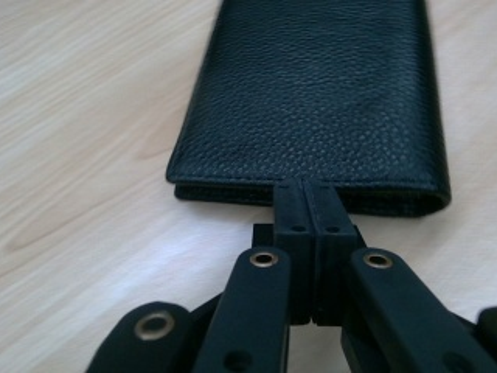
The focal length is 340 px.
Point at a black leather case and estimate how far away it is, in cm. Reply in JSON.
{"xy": [312, 108], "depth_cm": 11.5}
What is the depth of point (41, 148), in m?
0.150
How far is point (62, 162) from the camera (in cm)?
14.5
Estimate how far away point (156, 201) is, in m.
0.130
